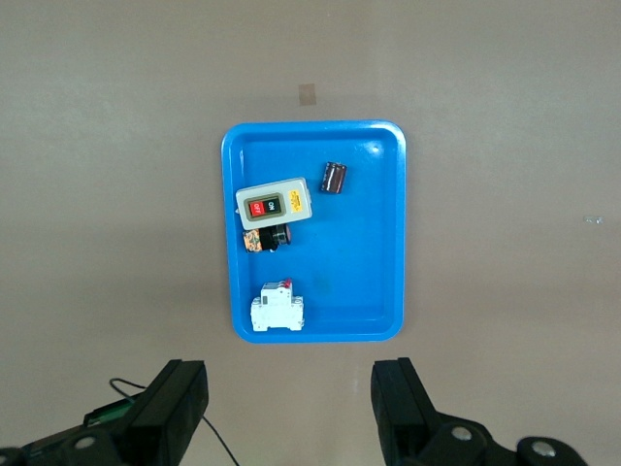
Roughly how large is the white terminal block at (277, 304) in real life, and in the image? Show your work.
True size ≈ 7.7 cm
Opposite edges: (251, 305), (302, 304)
Size in the image = √((302 - 251)² + (305 - 304)²) = 51 px
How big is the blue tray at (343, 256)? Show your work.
True size ≈ 32.9 cm
Opposite edges: (313, 121), (317, 342)
Size in the image = √((317 - 313)² + (342 - 121)²) = 221 px
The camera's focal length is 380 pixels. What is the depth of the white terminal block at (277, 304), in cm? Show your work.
Distance from the camera = focal length · true size / size in the image = 380 · 7.7 / 51 = 57.4 cm
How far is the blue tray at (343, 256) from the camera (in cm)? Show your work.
Distance from the camera = focal length · true size / size in the image = 380 · 32.9 / 221 = 56.6 cm
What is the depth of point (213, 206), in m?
0.575
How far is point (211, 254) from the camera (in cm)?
58.9
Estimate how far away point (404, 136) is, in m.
0.553
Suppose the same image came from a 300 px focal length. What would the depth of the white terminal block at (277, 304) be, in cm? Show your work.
Distance from the camera = focal length · true size / size in the image = 300 · 7.7 / 51 = 45.3 cm
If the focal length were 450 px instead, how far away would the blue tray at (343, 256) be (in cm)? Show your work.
Distance from the camera = focal length · true size / size in the image = 450 · 32.9 / 221 = 67.0 cm
